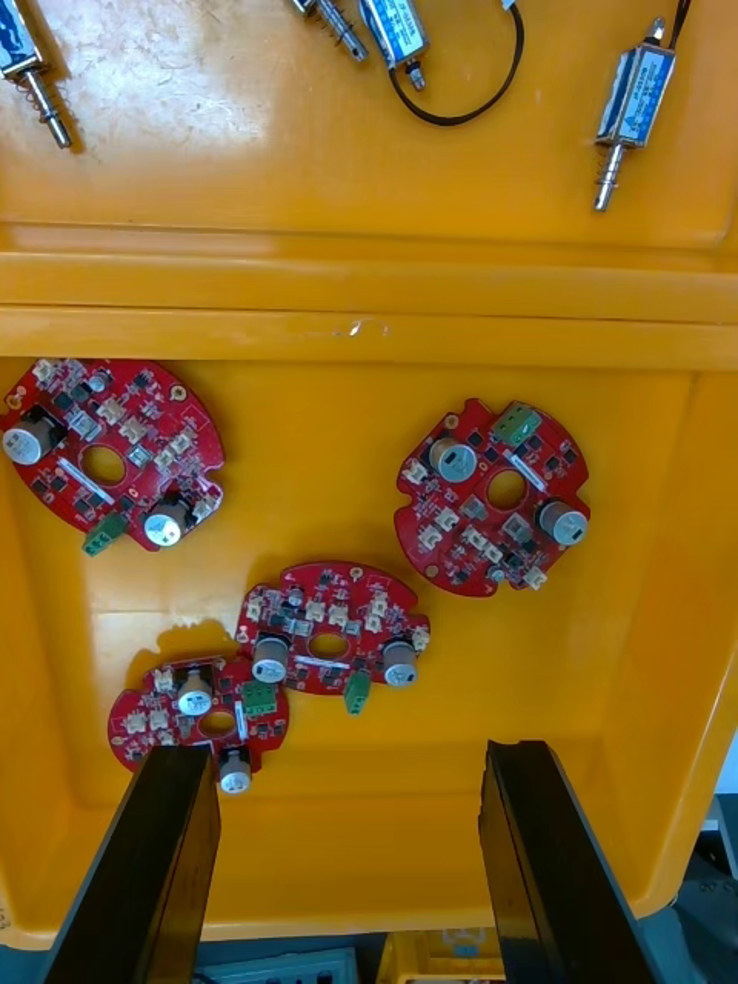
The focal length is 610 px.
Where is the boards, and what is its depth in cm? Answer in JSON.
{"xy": [494, 494], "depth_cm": 27.6}
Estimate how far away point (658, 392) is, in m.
0.267
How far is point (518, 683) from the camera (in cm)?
32.7
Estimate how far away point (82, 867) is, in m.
0.317
